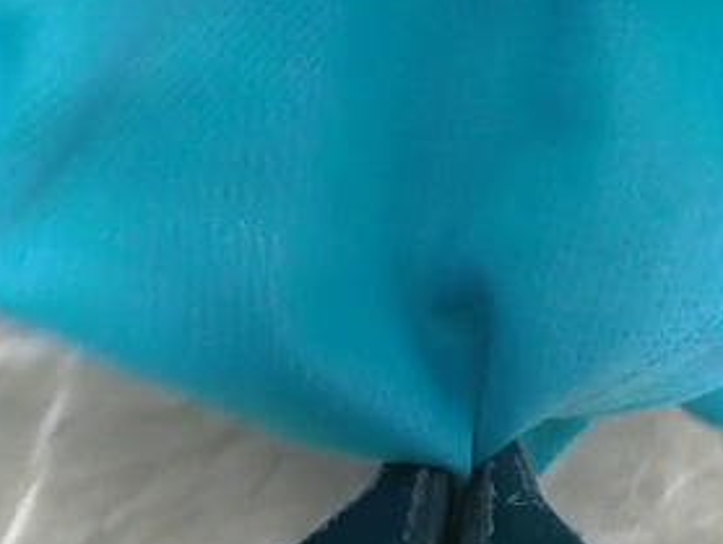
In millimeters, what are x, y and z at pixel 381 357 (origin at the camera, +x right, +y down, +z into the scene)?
(3, 12, 137)

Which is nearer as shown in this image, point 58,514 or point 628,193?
point 628,193

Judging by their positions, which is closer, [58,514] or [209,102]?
[209,102]

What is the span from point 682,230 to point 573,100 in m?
0.024

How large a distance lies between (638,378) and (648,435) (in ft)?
0.167

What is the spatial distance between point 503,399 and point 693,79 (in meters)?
0.051

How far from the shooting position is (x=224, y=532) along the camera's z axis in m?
0.165

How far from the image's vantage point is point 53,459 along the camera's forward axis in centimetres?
15.5

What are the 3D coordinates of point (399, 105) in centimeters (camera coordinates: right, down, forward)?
(0.6, -2.3, 14.2)

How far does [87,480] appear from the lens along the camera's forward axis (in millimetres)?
157

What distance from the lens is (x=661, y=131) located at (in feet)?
0.444

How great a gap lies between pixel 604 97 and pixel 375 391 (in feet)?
0.167

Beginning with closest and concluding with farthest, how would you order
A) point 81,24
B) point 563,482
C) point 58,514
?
point 81,24 < point 58,514 < point 563,482

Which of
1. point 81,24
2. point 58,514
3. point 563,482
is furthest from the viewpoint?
point 563,482

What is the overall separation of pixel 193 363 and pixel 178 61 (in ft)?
0.127

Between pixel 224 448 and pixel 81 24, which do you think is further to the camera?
pixel 224 448

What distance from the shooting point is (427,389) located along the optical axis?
0.137 metres

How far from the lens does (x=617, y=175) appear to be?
13.6cm

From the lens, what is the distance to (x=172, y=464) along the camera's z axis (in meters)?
0.160

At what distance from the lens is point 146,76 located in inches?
5.26

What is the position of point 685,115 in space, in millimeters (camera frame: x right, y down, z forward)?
(44, -21, 135)

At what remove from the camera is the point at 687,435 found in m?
0.185

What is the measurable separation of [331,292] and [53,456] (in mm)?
50
